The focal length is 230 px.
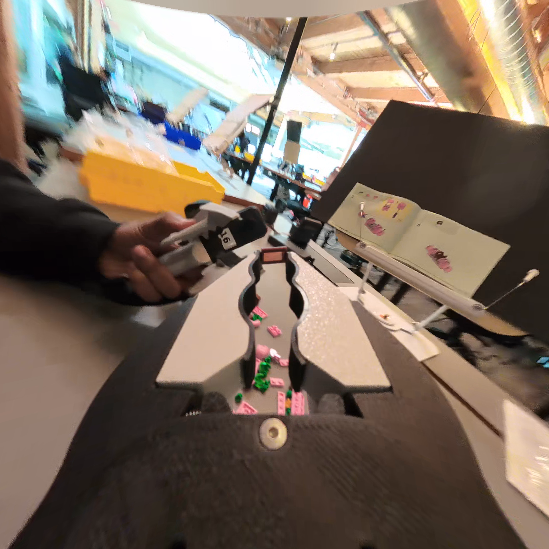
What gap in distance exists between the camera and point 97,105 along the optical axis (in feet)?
10.219

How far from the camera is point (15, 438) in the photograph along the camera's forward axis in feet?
0.494

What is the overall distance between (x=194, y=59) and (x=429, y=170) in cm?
655.0

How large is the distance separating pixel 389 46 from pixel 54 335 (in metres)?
5.344

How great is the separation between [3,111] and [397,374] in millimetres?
2133

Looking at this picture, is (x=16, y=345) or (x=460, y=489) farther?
(x=16, y=345)

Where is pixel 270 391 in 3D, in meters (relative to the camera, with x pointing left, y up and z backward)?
(0.004, -0.128, -0.253)

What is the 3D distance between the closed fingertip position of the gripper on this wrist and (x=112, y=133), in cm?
65.7

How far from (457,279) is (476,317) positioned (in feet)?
0.200

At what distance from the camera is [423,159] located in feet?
1.387

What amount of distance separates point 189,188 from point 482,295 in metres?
0.600

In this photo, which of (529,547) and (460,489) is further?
(529,547)

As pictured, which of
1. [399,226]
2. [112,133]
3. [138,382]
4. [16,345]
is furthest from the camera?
[112,133]

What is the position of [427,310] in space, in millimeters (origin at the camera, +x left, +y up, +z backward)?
(-2005, -466, -3016)

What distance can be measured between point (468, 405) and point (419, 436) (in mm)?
452

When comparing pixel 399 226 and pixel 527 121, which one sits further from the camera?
pixel 527 121

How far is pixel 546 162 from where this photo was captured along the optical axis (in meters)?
0.348

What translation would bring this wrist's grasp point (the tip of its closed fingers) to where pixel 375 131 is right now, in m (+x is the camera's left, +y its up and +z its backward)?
(-0.208, 0.280, -0.323)

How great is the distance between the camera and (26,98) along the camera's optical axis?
2011mm

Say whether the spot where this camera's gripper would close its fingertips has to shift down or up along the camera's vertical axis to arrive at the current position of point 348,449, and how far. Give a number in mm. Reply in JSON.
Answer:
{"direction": "down", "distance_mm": 50}

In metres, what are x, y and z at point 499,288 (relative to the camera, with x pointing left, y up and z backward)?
(-0.333, -0.021, -0.341)

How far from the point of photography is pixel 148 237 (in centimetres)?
24.3

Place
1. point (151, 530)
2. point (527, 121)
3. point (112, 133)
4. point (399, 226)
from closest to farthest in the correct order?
point (151, 530)
point (399, 226)
point (112, 133)
point (527, 121)

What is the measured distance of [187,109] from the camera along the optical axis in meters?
2.116

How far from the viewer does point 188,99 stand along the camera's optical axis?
86.53 inches

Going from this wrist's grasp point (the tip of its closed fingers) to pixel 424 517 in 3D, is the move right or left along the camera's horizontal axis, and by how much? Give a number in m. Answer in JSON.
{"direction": "right", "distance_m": 0.026}

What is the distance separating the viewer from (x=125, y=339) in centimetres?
24.1
